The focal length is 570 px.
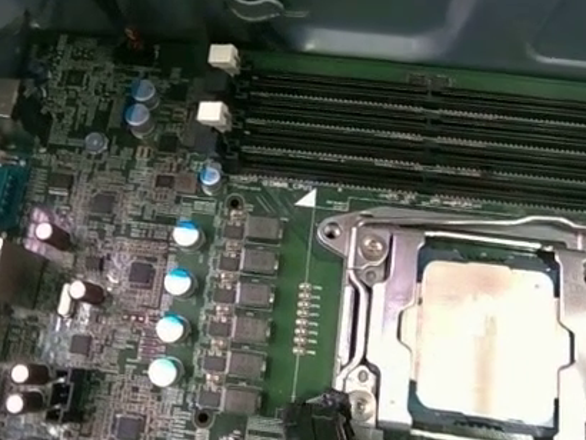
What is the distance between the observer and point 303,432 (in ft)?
0.433

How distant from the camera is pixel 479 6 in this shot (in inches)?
6.61

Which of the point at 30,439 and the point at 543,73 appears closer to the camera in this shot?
the point at 30,439

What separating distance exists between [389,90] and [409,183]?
3.3 cm

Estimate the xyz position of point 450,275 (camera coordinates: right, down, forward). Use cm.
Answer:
(4.7, 1.6, 17.1)

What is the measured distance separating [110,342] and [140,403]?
0.021m

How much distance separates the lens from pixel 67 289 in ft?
0.568

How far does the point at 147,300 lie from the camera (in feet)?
0.579

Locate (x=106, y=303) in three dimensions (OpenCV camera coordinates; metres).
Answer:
(-0.059, 0.026, 0.177)

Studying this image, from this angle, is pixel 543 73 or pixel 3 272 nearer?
pixel 3 272

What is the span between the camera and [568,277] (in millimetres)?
171

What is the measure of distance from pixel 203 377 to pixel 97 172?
0.250ft

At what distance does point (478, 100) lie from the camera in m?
0.190

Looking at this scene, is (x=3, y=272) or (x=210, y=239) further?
(x=210, y=239)

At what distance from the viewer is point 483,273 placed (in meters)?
0.171

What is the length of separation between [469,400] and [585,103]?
0.346 feet

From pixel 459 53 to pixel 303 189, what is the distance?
0.070m

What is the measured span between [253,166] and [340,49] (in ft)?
0.178

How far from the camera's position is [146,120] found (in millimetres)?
184

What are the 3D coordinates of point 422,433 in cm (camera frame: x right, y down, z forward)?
(3.7, 6.1, 16.3)

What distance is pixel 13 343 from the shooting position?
6.81 inches
